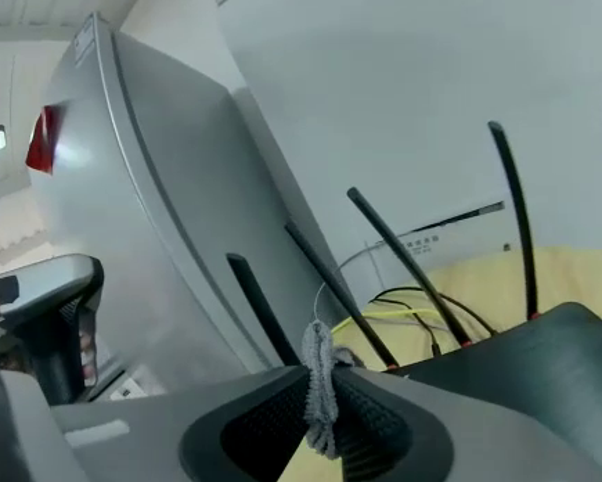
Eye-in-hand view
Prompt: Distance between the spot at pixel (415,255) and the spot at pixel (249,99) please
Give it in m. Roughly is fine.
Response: 0.70 m.

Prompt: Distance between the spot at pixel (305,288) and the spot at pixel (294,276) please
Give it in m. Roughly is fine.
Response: 0.06 m.

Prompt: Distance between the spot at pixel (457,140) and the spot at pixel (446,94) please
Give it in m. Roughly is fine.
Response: 0.08 m.

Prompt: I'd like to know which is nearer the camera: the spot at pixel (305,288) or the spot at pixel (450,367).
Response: The spot at pixel (450,367).

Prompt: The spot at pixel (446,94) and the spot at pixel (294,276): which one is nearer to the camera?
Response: The spot at pixel (446,94).

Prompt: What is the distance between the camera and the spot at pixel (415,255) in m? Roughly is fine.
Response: 0.39 m.

